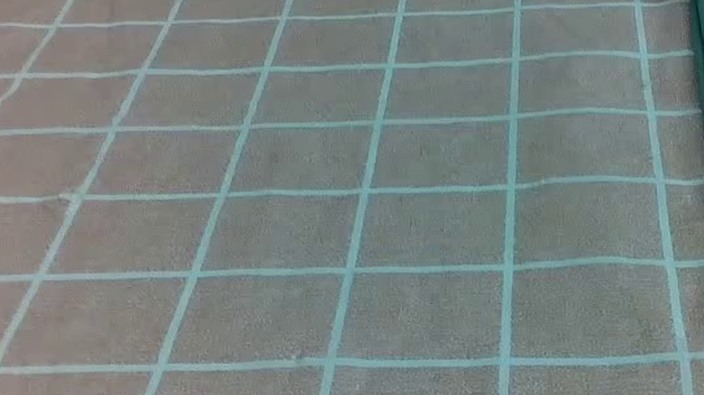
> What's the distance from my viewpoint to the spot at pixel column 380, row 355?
approximately 12.8 inches
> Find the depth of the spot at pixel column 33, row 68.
approximately 18.9 inches
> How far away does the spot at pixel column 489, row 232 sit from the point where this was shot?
approximately 14.2 inches
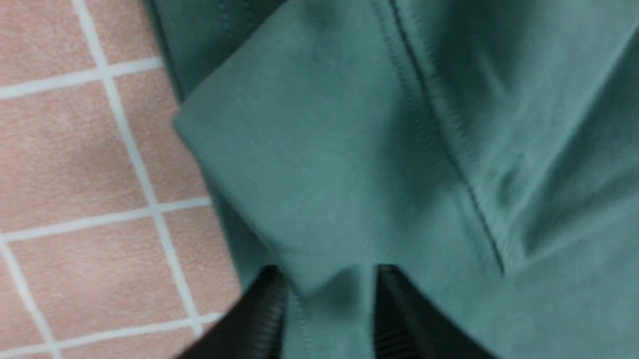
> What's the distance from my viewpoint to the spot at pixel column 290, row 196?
approximately 4.9 inches
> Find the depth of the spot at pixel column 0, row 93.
approximately 4.7 inches
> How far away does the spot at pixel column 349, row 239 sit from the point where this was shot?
approximately 5.3 inches
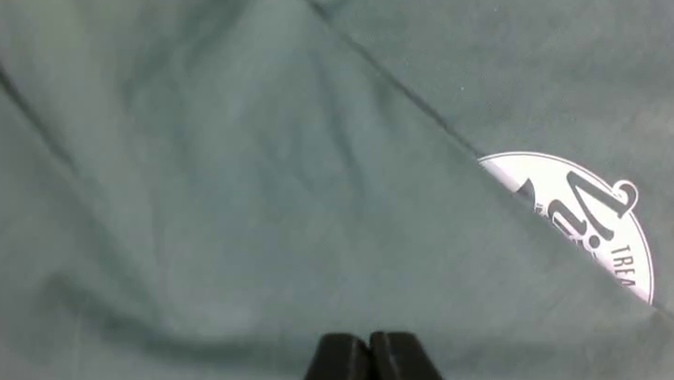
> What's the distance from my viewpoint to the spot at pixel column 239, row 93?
approximately 11.3 inches
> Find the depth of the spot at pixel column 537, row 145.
approximately 10.9 inches
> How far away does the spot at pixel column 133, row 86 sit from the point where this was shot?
approximately 11.5 inches
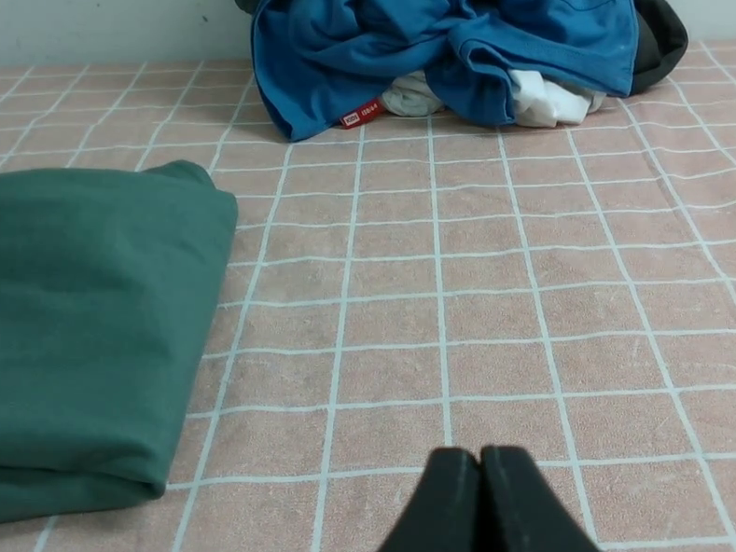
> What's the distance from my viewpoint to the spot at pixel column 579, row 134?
approximately 22.7 inches
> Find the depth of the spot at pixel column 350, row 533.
approximately 11.9 inches
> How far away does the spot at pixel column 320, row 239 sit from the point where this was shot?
approximately 18.9 inches
